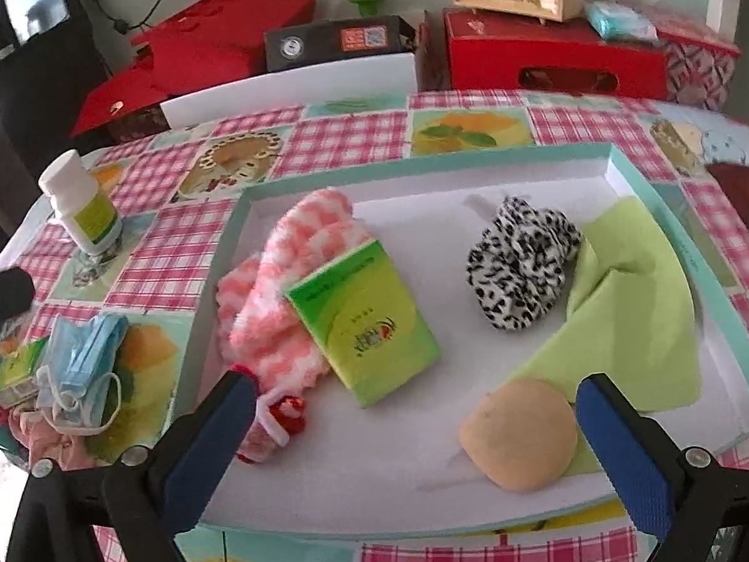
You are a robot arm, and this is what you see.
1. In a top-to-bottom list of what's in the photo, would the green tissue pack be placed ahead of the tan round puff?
yes
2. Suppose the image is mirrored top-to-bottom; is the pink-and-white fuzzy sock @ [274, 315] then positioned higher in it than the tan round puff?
no
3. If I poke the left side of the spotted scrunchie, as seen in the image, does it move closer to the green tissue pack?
no
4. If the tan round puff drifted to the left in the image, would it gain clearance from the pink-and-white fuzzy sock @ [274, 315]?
no
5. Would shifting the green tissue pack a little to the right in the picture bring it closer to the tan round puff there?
yes
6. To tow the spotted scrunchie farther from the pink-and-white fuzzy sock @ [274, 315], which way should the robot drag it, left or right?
right
